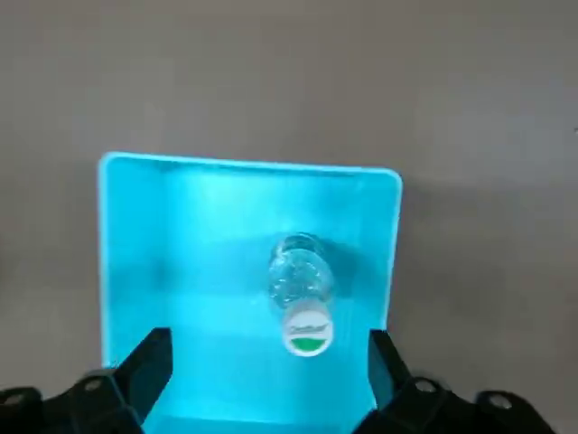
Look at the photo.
- how much do we translate the arm in the plane perpendicular to the gripper's axis to target the blue tray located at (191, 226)
Use mm. Answer in JSON. Positive means left and up.
- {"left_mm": 104, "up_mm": 16}
- Is the lid within a radius of 90 millimetres around the gripper fingertips? Answer in JSON.
- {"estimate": true}
- Tell me whether the jaws would still fall short of the blue tray once pushed 130 millimetres along their axis. Answer in JSON.
- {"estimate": true}
